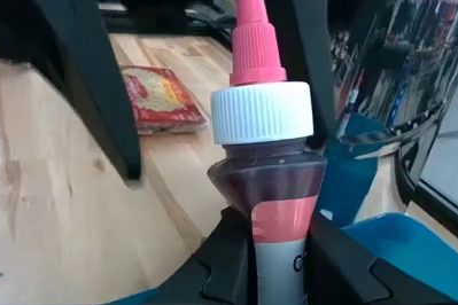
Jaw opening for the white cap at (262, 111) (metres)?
0.014 m
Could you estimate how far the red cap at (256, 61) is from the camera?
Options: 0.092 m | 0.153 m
0.092 m
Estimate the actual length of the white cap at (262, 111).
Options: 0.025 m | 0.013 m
0.025 m
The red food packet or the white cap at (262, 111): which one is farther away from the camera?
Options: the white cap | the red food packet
the red food packet
